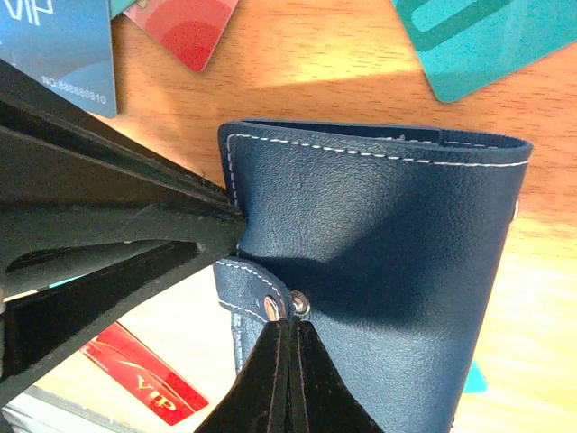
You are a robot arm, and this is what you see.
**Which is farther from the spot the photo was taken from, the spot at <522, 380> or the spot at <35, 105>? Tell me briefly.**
The spot at <522, 380> is further away.

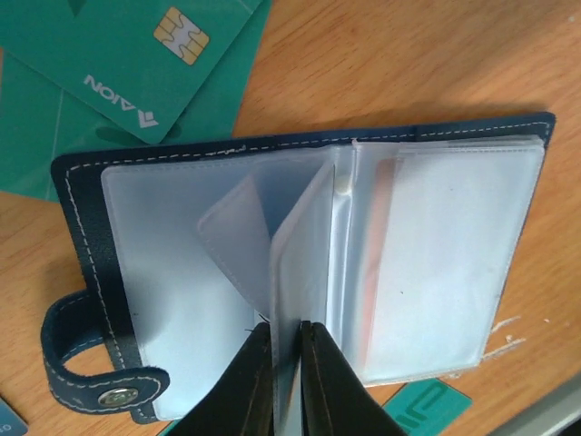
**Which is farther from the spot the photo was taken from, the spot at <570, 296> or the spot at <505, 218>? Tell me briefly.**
The spot at <570, 296> is further away.

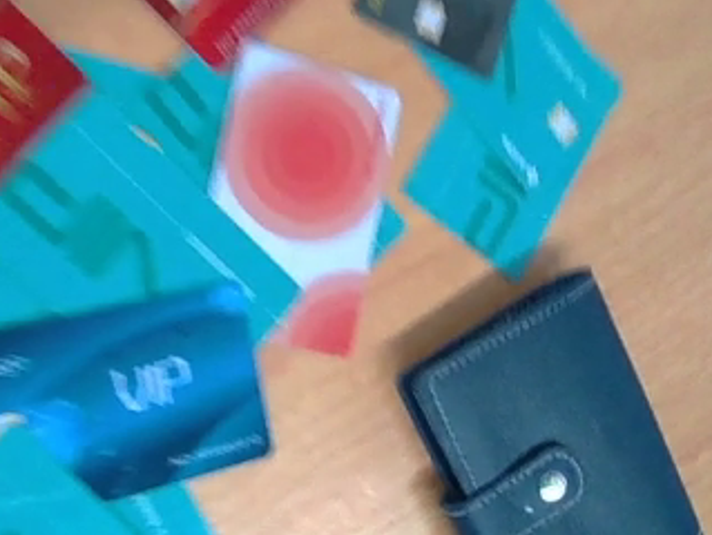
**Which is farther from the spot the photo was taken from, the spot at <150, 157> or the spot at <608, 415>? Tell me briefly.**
The spot at <608, 415> is further away.

